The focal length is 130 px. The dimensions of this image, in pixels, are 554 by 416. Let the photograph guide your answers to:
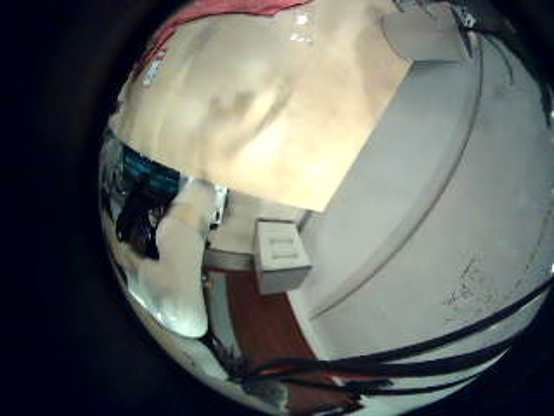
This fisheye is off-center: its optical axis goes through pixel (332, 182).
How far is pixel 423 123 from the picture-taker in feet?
2.110

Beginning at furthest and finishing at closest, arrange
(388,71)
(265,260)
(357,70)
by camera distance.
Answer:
1. (265,260)
2. (388,71)
3. (357,70)

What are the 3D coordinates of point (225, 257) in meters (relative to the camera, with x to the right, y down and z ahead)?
(-1.230, 0.857, 1.089)

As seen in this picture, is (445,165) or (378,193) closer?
(445,165)

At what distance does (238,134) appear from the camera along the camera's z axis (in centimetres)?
20.8

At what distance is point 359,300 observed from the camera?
2.090ft

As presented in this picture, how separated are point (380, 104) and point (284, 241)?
117.9cm

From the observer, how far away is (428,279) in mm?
431

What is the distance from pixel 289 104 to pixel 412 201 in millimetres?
691

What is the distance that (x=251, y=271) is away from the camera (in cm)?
114.9

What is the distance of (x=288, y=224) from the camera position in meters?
1.260

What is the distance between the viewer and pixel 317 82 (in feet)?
0.746

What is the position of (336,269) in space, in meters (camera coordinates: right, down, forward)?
(0.032, 0.645, 0.860)

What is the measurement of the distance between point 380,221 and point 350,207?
9.90 inches

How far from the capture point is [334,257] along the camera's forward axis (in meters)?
0.902

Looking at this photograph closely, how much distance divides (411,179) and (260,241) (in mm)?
1171

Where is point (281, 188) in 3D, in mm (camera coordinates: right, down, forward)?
(-127, 12, 309)

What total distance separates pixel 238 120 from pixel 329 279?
1.122 m

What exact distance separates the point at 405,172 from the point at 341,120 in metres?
0.560

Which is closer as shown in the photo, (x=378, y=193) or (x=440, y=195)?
(x=440, y=195)

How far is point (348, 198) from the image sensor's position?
95.7cm

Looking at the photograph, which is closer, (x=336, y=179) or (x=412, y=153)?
(x=336, y=179)

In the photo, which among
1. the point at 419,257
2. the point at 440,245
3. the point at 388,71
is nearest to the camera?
the point at 388,71
